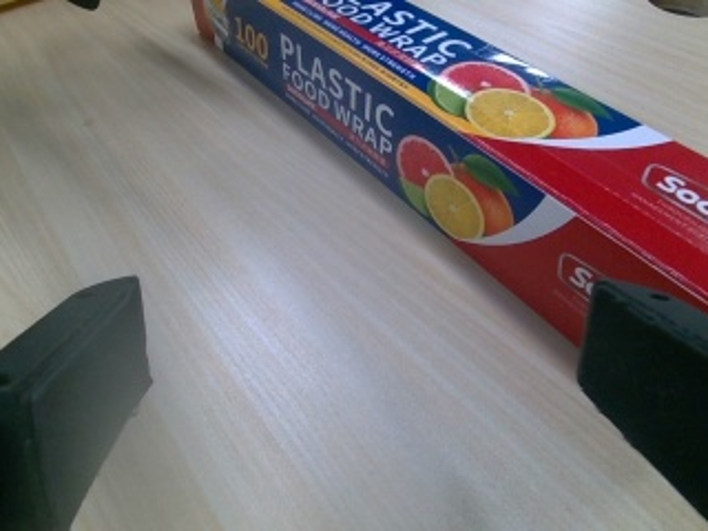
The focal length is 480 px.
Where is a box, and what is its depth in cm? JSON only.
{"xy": [571, 198], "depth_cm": 14.8}
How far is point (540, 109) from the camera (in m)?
0.174
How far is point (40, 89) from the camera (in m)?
0.297
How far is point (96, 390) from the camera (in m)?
0.073
